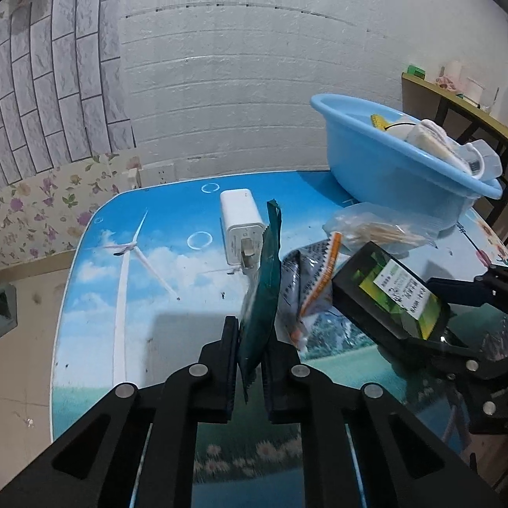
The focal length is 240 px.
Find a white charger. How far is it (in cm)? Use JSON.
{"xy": [242, 221], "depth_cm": 15.3}
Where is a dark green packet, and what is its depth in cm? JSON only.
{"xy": [257, 316], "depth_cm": 8.5}
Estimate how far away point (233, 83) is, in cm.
50.9
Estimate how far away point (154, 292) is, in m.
0.161
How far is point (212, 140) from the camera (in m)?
0.632
